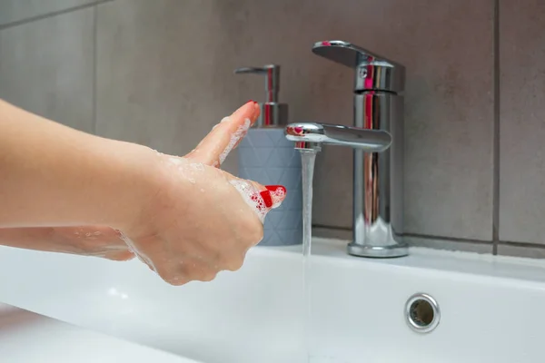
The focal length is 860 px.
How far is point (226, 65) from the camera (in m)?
0.904
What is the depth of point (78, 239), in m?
0.594
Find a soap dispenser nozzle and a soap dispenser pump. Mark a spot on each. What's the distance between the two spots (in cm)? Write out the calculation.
Soap dispenser nozzle: pixel (271, 96), depth ≈ 81.6 cm
Soap dispenser pump: pixel (274, 162), depth ≈ 79.9 cm
Difference across the image ≈ 6.3 cm
Depth difference = 81.6 - 79.9 = 1.7 cm
Distance = √(difference across the image² + depth difference²) = √(6.3² + 1.7²) = 6.5 cm
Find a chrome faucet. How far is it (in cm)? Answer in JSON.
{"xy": [367, 148], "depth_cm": 72.8}
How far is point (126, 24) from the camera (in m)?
1.005
